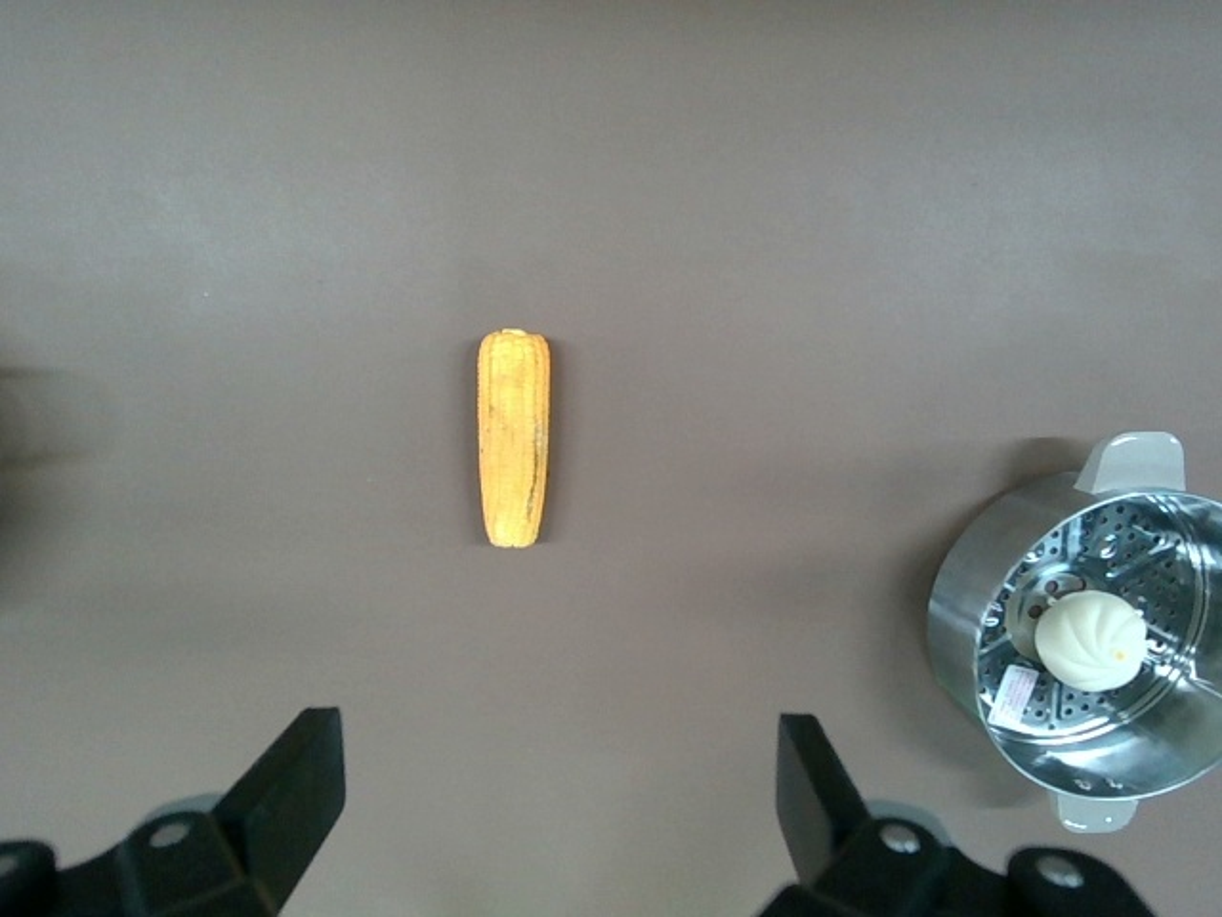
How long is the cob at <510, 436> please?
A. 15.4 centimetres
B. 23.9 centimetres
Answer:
A
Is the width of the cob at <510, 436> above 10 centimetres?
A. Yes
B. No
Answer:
B
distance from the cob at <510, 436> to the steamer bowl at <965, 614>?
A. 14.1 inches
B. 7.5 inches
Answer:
A
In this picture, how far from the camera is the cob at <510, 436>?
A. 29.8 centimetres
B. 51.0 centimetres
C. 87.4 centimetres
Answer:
B
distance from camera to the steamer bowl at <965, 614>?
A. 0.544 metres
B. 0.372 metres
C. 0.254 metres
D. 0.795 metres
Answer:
A
